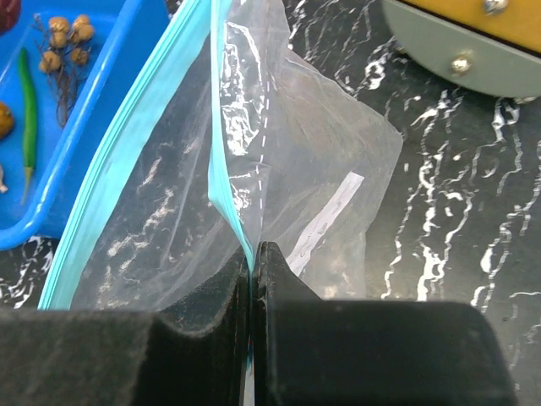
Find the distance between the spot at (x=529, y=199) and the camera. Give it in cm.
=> 39.6 centimetres
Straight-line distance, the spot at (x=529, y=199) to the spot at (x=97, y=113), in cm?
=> 47.9 centimetres
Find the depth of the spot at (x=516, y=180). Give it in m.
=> 0.405 metres
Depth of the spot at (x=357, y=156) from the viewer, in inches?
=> 17.1 inches
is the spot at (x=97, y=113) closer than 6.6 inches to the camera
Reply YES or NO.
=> NO
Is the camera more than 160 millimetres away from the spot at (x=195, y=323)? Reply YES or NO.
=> NO
